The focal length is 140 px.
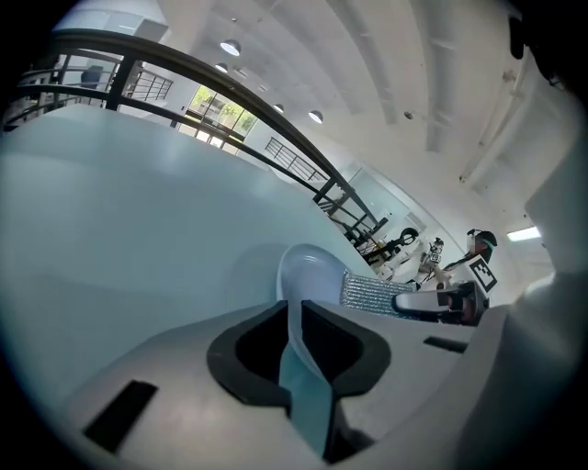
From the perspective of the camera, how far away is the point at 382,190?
4403 mm

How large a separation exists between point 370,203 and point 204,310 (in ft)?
18.02

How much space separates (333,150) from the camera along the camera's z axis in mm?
4270

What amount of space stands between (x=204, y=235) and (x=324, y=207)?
3.88 meters

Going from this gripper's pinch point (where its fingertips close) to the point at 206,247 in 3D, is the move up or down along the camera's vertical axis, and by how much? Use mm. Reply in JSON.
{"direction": "up", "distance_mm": 33}

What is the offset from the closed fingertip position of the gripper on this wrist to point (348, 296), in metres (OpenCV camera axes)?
(0.063, 0.032, 0.058)

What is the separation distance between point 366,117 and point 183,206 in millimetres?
5342

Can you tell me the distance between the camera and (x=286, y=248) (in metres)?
0.29

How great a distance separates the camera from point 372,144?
336.2 centimetres

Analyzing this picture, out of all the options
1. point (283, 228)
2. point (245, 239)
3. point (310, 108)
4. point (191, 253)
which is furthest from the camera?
point (310, 108)

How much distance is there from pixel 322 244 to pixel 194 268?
0.36 metres

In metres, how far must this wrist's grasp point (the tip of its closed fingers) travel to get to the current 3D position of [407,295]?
0.15

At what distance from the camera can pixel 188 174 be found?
0.24 m

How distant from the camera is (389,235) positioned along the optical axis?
4359 mm

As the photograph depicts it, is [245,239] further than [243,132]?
No

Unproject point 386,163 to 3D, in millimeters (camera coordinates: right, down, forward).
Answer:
(2492, -1876, 3183)

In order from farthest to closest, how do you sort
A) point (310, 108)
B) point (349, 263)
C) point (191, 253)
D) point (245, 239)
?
point (310, 108) → point (349, 263) → point (245, 239) → point (191, 253)

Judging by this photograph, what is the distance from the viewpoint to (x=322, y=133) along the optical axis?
4.36 m

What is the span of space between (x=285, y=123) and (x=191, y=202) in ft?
2.17

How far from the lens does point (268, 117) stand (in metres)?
0.54

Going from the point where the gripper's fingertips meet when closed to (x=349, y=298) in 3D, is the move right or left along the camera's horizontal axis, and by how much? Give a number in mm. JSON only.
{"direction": "right", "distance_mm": 63}

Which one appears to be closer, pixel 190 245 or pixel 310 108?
pixel 190 245

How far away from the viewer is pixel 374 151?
3.35 metres

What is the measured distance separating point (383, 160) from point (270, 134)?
17.252 ft

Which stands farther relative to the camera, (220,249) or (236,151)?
(236,151)

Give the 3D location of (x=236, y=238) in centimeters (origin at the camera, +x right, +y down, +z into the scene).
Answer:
(-9.6, 1.0, 21.6)

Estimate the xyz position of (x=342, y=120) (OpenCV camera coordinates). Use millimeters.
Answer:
(1597, -3812, 3852)
